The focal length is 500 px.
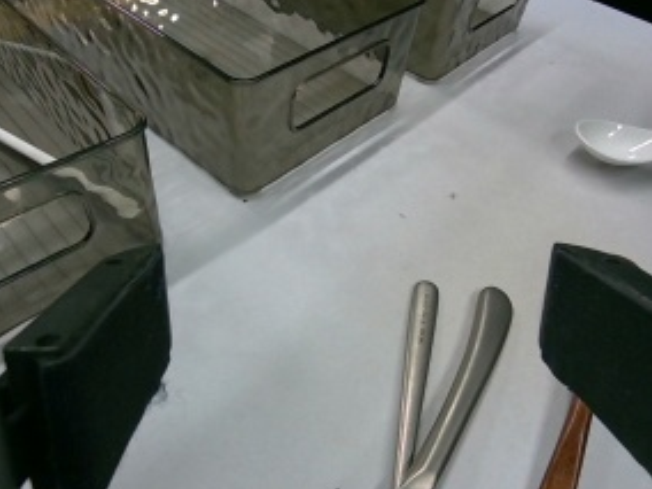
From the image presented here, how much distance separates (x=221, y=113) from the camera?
0.246 meters

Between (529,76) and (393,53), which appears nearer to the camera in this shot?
(393,53)

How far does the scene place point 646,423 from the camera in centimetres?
7.5

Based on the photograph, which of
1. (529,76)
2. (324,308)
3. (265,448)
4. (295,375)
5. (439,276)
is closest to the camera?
(265,448)

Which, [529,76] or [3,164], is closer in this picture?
[3,164]

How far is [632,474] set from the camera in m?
0.208

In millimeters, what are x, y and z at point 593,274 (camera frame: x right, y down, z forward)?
(45, 5, 84)

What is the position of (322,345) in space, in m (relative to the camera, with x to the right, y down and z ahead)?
(-0.002, 0.046, 0.230)

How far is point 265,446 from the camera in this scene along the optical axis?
19.8 cm

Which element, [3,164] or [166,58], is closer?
[166,58]

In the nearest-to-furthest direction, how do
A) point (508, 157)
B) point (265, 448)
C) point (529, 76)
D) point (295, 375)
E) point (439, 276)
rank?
point (265, 448) → point (295, 375) → point (439, 276) → point (508, 157) → point (529, 76)

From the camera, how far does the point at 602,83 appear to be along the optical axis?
410mm

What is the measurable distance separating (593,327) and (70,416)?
8.1cm

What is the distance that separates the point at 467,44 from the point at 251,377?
0.306 metres

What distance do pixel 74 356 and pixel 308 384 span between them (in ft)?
0.535

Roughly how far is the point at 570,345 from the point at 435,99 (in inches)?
12.10

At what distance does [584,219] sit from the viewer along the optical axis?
30.3 cm

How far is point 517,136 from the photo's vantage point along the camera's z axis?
0.350 meters

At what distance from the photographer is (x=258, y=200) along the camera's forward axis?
0.930 feet

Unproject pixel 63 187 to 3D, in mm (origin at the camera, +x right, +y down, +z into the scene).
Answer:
(-100, -22, 187)

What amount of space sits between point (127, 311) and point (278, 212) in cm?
20.5

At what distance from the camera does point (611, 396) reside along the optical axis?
0.081 metres

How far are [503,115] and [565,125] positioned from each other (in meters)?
0.046
